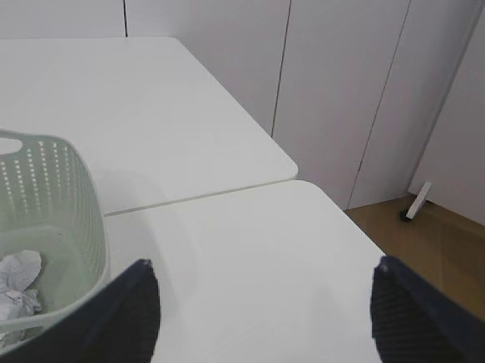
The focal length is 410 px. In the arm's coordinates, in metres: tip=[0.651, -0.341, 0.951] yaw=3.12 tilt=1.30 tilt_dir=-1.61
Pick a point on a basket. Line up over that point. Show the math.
Basket: at (51, 213)
Where the gripper would land: below the picture
Offset right in the picture ≈ -0.184 m
Offset up in the picture ≈ 0.213 m
Picture right, in the arm's axes = (cos(yaw), sin(yaw)) = (cos(3.12), sin(3.12)) = (-1.000, 0.022)
Picture up, in the arm's axes = (-sin(yaw), cos(yaw)) = (-0.022, -1.000)
Move = offset right × picture right + offset up × picture up = -0.184 × (-1.000, 0.022) + 0.213 × (-0.022, -1.000) = (0.179, -0.217) m
New position = tip + move = (0.651, -0.341) + (0.179, -0.217) = (0.830, -0.558) m
Distance to move = √(0.179² + (-0.217)²) = 0.281 m
Lined up before moving (within 0.02 m)? 0.281 ≥ 0.02, so no
